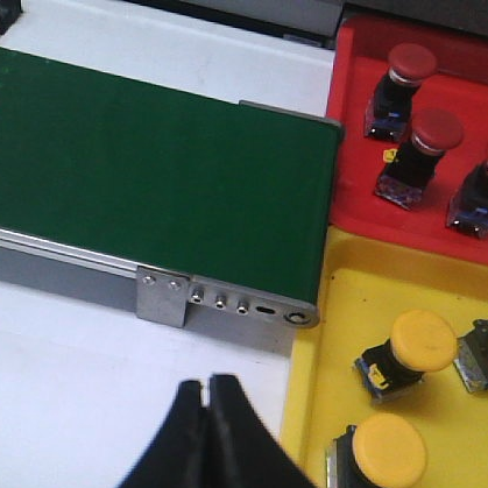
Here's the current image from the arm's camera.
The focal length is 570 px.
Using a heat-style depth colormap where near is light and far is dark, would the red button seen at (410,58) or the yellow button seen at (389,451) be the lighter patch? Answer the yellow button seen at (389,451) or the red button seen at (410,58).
the yellow button
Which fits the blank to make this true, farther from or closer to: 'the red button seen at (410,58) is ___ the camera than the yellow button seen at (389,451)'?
farther from
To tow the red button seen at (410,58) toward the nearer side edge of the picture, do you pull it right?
yes
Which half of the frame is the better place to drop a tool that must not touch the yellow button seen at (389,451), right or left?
left
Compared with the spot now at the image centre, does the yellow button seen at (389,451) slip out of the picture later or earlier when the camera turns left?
earlier
